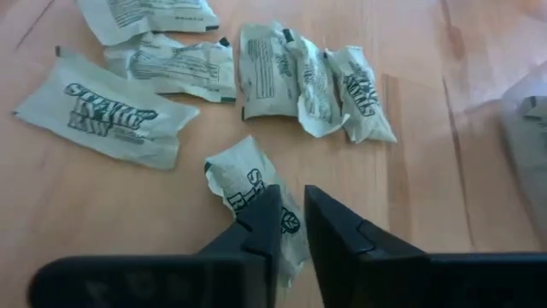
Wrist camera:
> If I'm the end effector, what's the offset to the green-and-white Stevia packet @ (120,20) from my fingertips? (in millimeters)
left by 73 mm / up by 67 mm / forward by 30 mm
